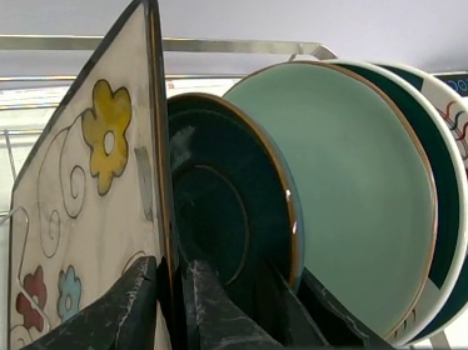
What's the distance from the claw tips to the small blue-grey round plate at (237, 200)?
The small blue-grey round plate at (237, 200) is 9.7 cm away.

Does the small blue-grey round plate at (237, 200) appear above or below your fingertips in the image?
In the image, the small blue-grey round plate at (237, 200) is above the fingertips.

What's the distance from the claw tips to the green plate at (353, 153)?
The green plate at (353, 153) is 18.0 cm away.

